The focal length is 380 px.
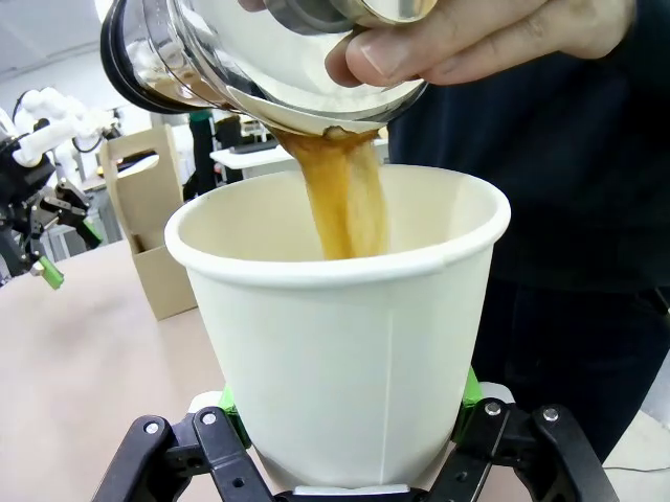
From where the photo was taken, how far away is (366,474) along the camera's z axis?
0.290 ft

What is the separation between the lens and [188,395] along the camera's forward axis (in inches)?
12.40

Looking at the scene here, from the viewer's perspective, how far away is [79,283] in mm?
570

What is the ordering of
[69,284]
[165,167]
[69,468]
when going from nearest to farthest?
[69,468] → [165,167] → [69,284]

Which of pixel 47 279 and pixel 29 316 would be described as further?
pixel 29 316

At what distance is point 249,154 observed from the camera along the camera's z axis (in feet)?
5.39

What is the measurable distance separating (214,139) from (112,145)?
4206mm

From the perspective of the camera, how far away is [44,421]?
10.81 inches

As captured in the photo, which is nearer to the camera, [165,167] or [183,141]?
[165,167]

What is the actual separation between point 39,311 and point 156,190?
30.6 cm

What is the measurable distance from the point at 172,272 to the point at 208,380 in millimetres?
155

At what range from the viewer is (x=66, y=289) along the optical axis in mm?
558

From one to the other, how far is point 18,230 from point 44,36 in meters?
4.93

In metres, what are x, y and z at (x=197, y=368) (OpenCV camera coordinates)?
(-0.136, 0.108, 0.350)

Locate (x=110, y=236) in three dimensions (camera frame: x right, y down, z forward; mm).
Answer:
(-1389, -142, 2079)

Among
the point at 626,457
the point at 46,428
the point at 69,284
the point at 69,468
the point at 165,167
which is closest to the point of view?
the point at 69,468

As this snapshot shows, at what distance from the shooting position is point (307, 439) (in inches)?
3.29

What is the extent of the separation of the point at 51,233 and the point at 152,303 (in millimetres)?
1736

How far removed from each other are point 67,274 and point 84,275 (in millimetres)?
62

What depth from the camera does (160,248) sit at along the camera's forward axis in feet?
1.35

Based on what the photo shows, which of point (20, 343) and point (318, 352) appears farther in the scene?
point (20, 343)

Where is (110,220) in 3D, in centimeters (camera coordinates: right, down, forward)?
(-136.9, -24.3, 204.4)

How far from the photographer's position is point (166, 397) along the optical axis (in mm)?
314
